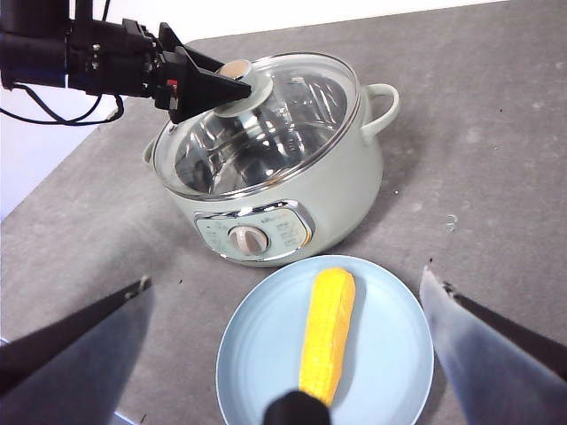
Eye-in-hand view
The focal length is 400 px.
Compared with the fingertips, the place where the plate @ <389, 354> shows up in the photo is lower.
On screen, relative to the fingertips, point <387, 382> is lower.
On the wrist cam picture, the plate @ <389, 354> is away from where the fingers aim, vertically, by 17.3 cm down.
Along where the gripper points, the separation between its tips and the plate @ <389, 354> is 16.8 cm.
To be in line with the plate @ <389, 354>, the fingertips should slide 8.7 cm to the right.
